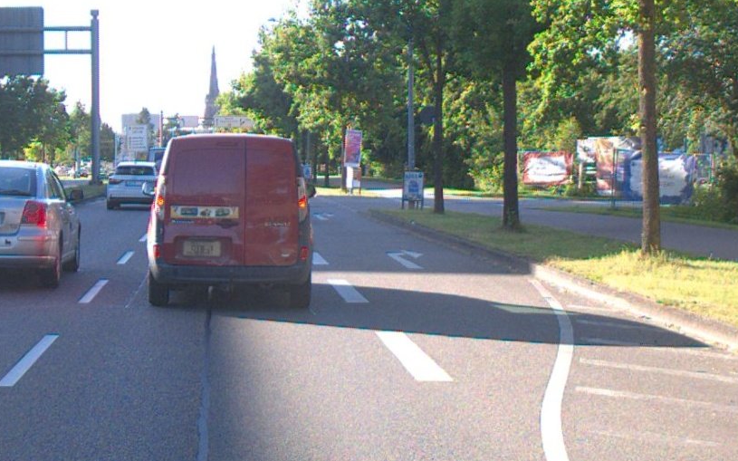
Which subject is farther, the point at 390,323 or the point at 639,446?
the point at 390,323

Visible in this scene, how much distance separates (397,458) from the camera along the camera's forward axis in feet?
25.2

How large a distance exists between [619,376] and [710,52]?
30058 millimetres

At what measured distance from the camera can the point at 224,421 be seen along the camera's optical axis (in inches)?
339

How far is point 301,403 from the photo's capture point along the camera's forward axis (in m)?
9.35

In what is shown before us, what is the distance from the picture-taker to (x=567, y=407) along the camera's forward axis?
948cm

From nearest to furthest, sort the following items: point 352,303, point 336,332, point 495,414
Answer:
1. point 495,414
2. point 336,332
3. point 352,303

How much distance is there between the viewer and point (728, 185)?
42.3m

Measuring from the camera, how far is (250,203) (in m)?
14.6

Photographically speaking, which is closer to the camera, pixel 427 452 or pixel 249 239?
pixel 427 452

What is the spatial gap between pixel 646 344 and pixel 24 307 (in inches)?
249

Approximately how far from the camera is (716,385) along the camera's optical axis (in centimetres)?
1049

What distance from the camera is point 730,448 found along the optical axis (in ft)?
26.5

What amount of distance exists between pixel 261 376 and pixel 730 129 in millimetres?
32226

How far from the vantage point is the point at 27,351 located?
38.0ft

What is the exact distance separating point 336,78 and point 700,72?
30.5m

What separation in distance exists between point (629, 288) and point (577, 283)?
1957mm

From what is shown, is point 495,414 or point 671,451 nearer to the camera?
point 671,451

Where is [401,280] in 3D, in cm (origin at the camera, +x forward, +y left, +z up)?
(1909, -41, -61)

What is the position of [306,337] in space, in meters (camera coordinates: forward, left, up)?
(12.91, 0.55, -0.89)

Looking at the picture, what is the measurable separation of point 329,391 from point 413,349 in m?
2.37

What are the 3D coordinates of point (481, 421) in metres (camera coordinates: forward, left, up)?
(8.83, -0.66, -1.08)

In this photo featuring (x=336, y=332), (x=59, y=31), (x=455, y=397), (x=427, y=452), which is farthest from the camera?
(x=59, y=31)
